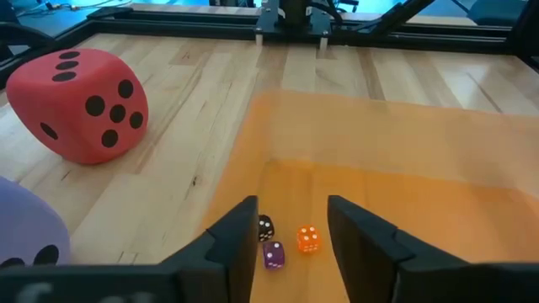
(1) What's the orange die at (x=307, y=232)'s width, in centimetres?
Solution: Roughly 1.5 cm
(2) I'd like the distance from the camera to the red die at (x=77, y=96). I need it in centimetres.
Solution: Roughly 20.8 cm
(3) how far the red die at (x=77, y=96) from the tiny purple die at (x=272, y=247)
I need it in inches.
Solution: Roughly 7.3 in
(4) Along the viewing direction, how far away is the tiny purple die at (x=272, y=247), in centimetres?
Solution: Roughly 18.2 cm
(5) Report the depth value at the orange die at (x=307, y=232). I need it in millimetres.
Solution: Roughly 193 mm
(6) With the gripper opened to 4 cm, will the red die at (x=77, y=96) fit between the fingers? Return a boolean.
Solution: False
